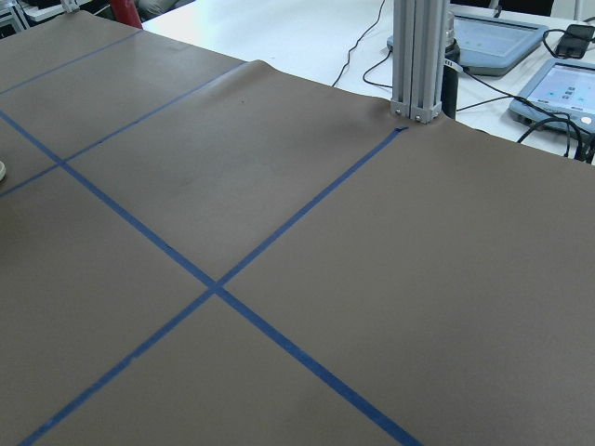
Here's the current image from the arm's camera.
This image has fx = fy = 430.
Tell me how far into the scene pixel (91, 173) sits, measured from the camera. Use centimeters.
65 cm

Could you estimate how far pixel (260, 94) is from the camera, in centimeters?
75 cm

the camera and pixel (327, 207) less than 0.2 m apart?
no

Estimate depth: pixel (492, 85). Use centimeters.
86 cm

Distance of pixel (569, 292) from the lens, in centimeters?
39 cm

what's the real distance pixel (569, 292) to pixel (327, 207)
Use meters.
0.26 m

